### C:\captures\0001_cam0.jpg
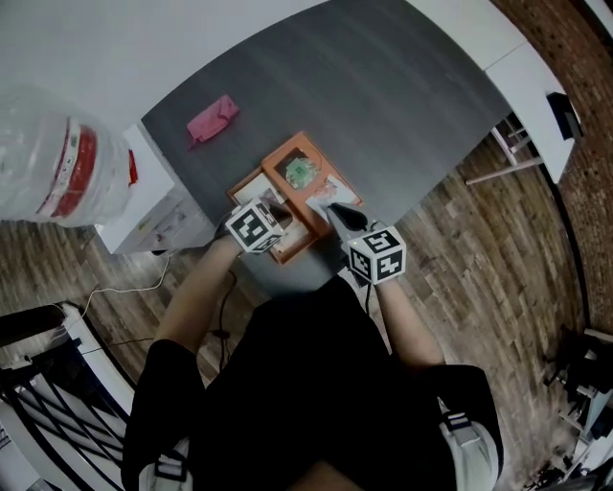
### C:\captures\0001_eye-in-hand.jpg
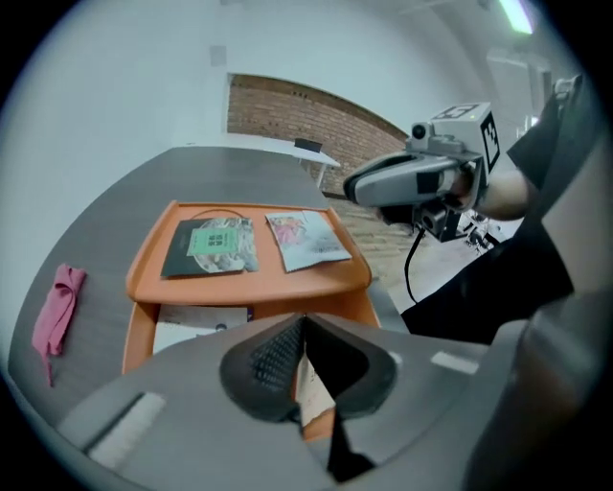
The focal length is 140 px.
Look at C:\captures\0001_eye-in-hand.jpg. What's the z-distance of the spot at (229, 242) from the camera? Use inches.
I'd say 5.3 inches.
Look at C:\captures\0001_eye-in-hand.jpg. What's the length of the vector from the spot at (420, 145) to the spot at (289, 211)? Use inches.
Just about 7.3 inches.
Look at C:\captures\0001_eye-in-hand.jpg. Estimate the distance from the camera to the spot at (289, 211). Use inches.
The spot at (289, 211) sits about 8.2 inches away.
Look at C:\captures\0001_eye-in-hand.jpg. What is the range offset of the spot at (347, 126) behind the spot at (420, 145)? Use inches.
50.9 inches, approximately.
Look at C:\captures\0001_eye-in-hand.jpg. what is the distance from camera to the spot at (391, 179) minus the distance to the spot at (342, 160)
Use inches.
My estimate is -64.6 inches.
